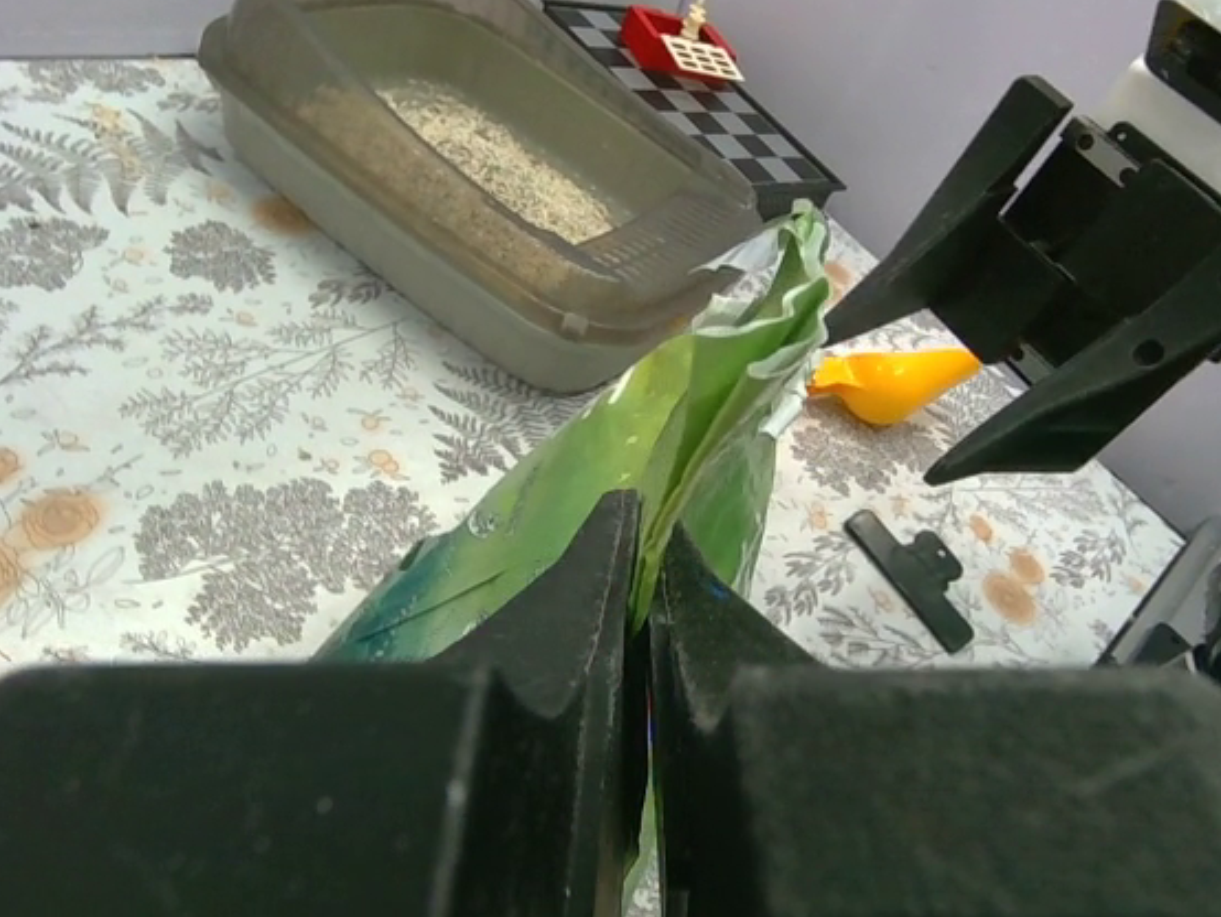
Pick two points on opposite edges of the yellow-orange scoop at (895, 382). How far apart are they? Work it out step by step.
Real size ~ 5.0 cm
Opposite edges: (894, 354), (898, 422)
Size in the image = sqrt((898 - 894)**2 + (422 - 354)**2) = 68 px
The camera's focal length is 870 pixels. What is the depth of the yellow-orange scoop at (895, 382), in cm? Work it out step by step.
Depth = focal length * real size / size in the image = 870 * 5.0 / 68 = 64.0 cm
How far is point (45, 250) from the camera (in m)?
0.459
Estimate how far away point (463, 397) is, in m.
0.503
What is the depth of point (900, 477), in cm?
61.1
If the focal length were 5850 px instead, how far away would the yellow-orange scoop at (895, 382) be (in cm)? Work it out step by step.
Depth = focal length * real size / size in the image = 5850 * 5.0 / 68 = 430.1 cm
